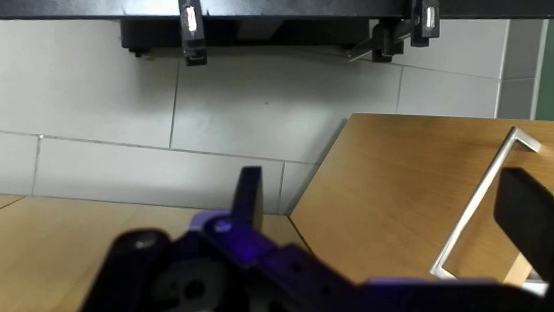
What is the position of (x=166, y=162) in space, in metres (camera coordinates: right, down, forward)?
(-0.255, 0.014, 1.020)

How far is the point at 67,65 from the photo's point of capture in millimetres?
970

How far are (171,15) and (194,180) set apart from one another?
2.274 ft

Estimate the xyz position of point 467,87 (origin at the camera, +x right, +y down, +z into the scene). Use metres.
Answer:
(0.512, -0.183, 1.140)

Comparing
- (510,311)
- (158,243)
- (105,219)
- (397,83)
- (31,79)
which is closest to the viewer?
(510,311)

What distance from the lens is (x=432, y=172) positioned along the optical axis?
56.5 centimetres

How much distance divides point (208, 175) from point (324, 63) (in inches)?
15.27

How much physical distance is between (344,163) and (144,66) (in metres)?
0.510

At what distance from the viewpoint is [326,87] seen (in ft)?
3.462

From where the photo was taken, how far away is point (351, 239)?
636mm

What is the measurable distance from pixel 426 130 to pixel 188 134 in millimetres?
573

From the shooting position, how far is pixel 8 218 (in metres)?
0.762

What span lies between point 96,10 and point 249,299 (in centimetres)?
33.4

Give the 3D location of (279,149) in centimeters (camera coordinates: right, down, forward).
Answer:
(0.6, -1.6, 104.9)

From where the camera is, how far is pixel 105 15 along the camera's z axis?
0.363 m

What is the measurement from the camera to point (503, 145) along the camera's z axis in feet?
1.506

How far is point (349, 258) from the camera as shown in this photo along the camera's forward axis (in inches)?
24.02

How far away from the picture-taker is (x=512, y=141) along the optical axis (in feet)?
1.495

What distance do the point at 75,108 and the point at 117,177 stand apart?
17.7cm

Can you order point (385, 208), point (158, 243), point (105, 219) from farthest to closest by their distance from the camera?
point (105, 219) > point (385, 208) > point (158, 243)

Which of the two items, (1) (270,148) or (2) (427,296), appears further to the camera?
(1) (270,148)

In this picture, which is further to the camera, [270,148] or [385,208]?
[270,148]

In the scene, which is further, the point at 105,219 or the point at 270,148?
the point at 270,148
